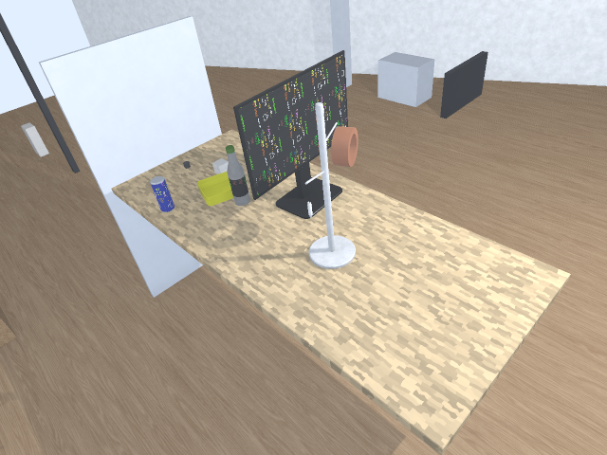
1. Tell me how far into the scene the tray at [215, 189] sits, measured from the camera.
1.72 m
2. What distance separates the monitor at [293, 133] from the camera?
1.40 m
3. Depth to the can at [162, 193], please.
1.58 m
4. Checking: how far is the surface at [213, 199] from my camera right now?
1.62 m
5. Is the surface at [260, 360] at a shallower depth than the surface at [239, 172]? (yes/no)
no
6. The surface at [365, 373] or the surface at [264, 187]: which one is farther away from the camera?
the surface at [264, 187]
